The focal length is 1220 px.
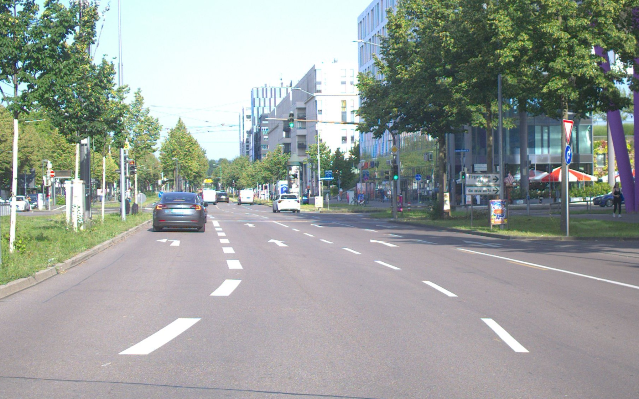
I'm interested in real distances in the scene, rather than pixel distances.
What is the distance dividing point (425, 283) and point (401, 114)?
40.9 metres

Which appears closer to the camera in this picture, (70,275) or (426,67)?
(70,275)

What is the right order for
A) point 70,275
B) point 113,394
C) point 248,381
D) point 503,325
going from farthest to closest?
point 70,275 > point 503,325 > point 248,381 > point 113,394

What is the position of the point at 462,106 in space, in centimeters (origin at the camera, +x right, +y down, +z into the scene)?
(688, -442, 5858)

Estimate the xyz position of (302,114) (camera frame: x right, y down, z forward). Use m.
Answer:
(-0.89, -4.59, 66.02)

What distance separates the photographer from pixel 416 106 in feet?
193

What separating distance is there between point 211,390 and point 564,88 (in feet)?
105

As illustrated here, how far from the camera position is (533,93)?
46946 mm

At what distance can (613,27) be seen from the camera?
37149 millimetres

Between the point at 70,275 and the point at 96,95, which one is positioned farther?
the point at 96,95

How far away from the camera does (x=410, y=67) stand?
49831 millimetres

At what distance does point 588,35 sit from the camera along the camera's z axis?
38.0 meters

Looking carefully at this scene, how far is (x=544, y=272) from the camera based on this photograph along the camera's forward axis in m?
21.4

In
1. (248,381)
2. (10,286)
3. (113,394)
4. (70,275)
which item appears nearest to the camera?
(113,394)

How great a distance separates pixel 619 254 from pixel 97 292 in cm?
1504

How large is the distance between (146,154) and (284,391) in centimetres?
6139

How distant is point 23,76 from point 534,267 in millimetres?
10448

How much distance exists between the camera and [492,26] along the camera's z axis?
39.3m

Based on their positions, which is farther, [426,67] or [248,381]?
[426,67]

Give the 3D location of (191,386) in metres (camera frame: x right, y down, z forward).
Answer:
(-0.93, 1.34, 8.84)

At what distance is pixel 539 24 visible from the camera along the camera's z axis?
38.7m

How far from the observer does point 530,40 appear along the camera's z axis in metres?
37.2

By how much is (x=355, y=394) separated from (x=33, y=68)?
1681 cm
